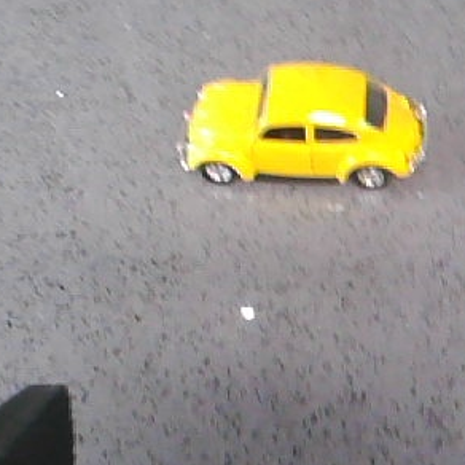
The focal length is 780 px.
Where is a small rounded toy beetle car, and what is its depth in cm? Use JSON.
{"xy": [316, 120], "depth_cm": 33.1}
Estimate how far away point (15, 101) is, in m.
0.399
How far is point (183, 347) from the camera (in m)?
0.318
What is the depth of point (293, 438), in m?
0.294
